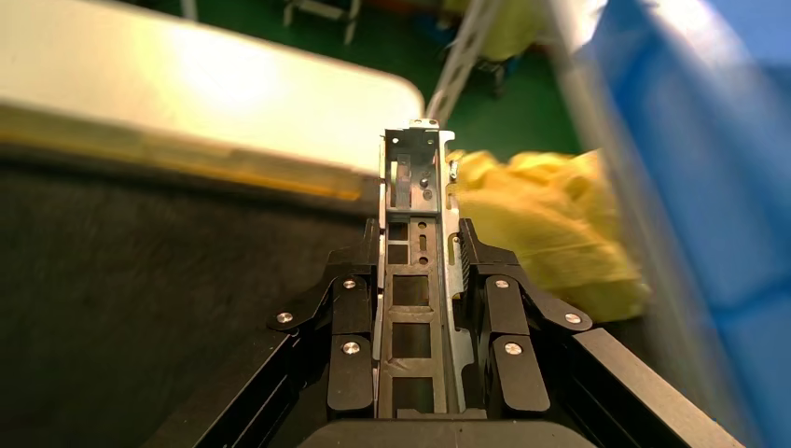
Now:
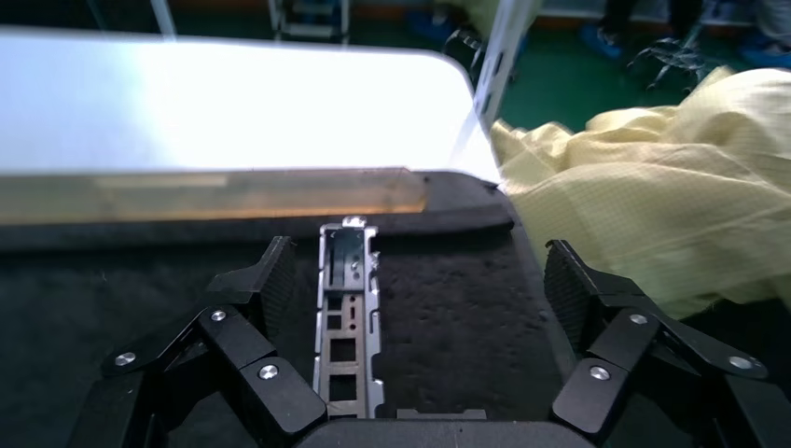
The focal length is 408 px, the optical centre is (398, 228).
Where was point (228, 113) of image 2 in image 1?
[236, 104]
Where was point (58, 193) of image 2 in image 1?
[120, 141]
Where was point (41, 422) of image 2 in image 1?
[109, 270]
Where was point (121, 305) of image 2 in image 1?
[155, 217]
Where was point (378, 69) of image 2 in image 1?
[351, 88]
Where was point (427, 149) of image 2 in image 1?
[370, 156]
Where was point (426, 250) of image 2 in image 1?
[347, 222]
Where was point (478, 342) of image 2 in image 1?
hidden
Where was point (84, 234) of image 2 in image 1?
[135, 171]
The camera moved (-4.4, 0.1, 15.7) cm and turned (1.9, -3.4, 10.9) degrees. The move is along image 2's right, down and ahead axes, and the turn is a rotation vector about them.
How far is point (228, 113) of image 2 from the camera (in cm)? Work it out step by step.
In image 1: (236, 104)
Lens distortion: small
With the camera's turn undone = (236, 104) rotated by (-1.9, 3.4, -10.9) degrees = (246, 151)
Shift in y = 151 - 113 = 38 px
Pixels from centre = 151 - 228 = -77 px
Depth = (focal length * move down - pixels from centre * move ahead) / shift = (408 * 0.1 - (-77) * 15.7) / 38 = (40.8 - (-1208.9)) / 38 = 1249.7 / 38 = 32.9 cm
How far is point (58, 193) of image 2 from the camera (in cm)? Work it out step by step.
In image 1: (120, 141)
Lens distortion: small
With the camera's turn undone = (120, 141) rotated by (-1.9, 3.4, -10.9) degrees = (146, 207)
Shift in x = 146 - 58 = 88 px
Pixels from centre = 146 - 398 = -252 px
Depth = (focal length * move right - pixels from centre * move ahead) / shift = (408 * (-4.4) - (-252) * 15.7) / 88 = (-1795.2 - (-3956.4)) / 88 = 2161.2 / 88 = 24.6 cm
